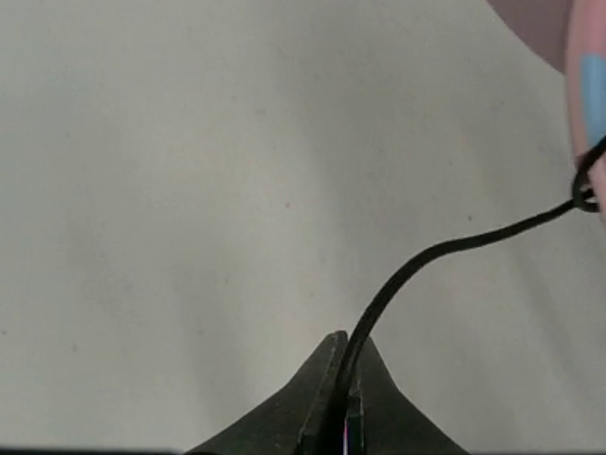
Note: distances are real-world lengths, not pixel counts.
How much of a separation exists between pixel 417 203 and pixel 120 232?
0.172m

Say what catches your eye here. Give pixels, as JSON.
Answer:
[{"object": "cable", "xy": [460, 246]}]

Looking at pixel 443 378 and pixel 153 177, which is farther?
pixel 153 177

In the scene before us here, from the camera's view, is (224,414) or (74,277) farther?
(74,277)

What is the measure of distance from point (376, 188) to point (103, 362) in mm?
181

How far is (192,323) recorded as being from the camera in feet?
1.108

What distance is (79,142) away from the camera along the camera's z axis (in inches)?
15.16

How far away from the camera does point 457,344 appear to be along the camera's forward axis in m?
0.331

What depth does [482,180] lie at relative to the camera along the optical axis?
0.375 metres

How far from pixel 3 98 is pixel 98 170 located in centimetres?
7.7

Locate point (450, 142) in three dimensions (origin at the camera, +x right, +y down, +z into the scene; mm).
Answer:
(93, -53, 386)

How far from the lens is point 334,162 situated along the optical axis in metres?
0.380

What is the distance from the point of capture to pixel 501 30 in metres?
0.424

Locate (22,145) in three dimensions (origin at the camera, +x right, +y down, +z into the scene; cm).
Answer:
(-16.2, -4.7, 38.4)

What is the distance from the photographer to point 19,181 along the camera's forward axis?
0.374m

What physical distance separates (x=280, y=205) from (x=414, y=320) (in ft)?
0.337

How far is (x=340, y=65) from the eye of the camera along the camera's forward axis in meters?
0.410

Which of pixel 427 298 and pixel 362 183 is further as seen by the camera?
pixel 362 183
